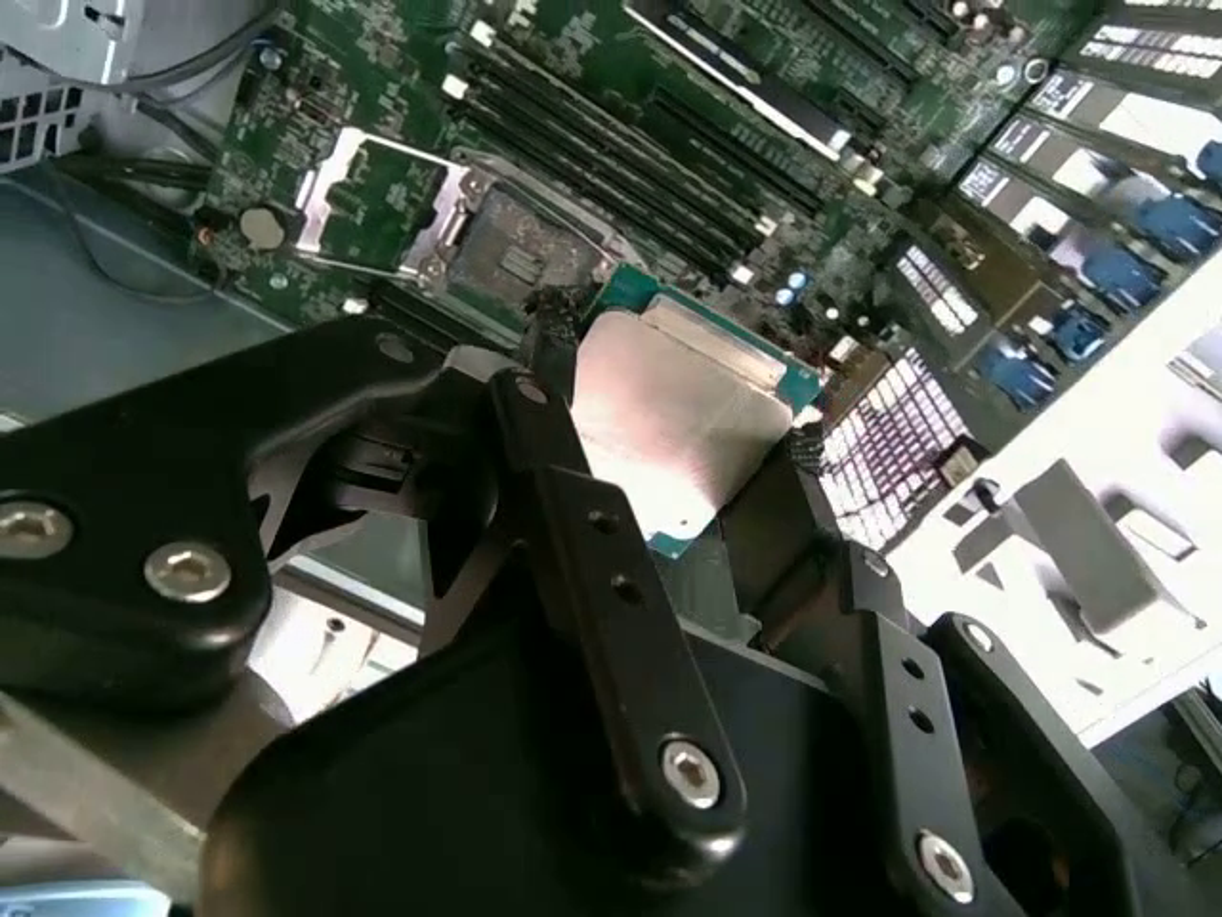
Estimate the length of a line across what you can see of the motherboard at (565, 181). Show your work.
True span ≈ 34.0 cm
Endpoints: (212, 181), (957, 181)
Apparent span = 957 − 212 = 745 px
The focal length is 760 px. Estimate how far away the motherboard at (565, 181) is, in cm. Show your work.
Distance from the camera = focal length × true span / apparent span = 760 × 34.0 / 745 = 34.7 cm
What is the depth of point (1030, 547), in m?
0.453
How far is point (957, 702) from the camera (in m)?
0.104
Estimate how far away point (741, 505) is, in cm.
15.1
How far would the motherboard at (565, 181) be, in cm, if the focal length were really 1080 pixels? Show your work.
Distance from the camera = focal length × true span / apparent span = 1080 × 34.0 / 745 = 49.3 cm
